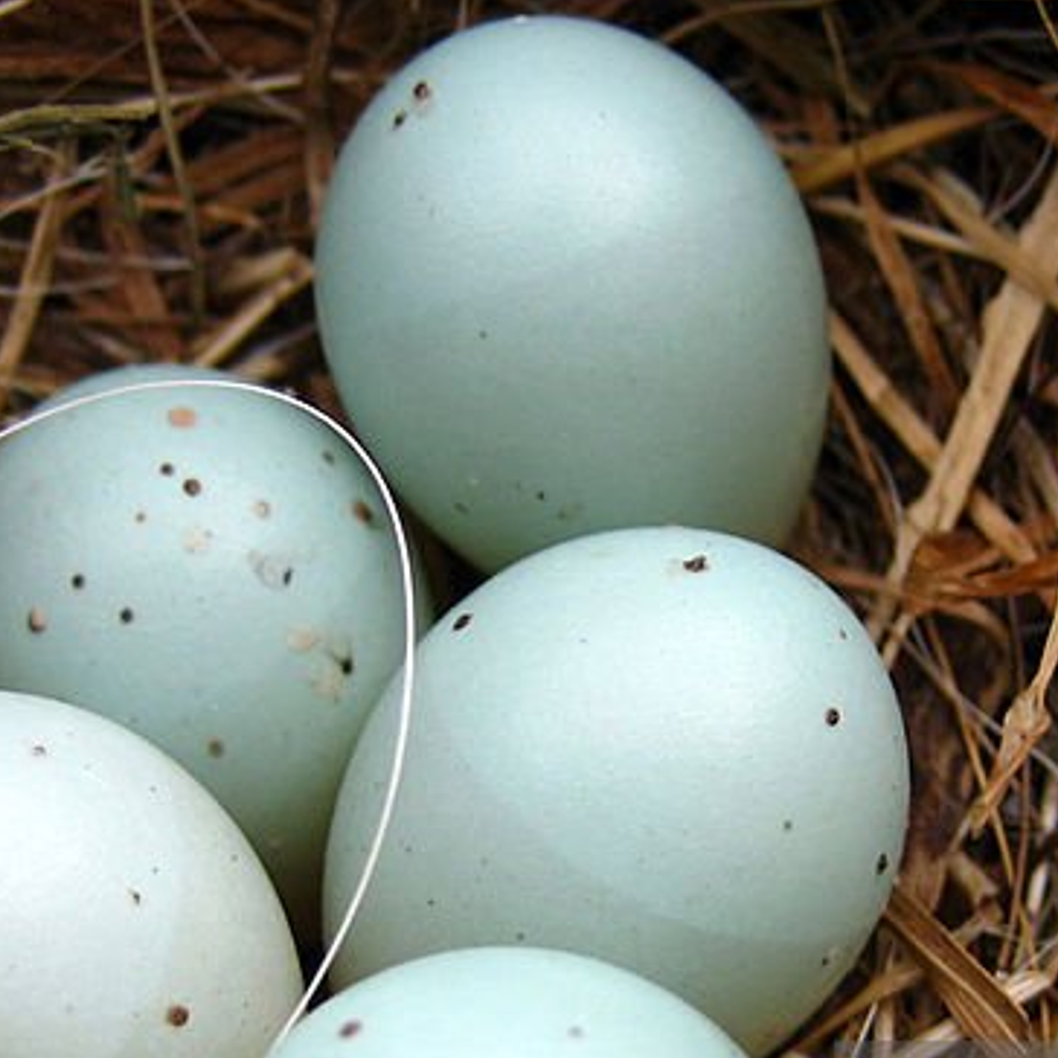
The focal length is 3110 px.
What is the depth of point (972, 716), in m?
0.112
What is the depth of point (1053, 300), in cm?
11.2
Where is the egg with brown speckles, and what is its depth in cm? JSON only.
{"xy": [637, 777], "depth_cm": 9.7}
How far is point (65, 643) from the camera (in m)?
0.105
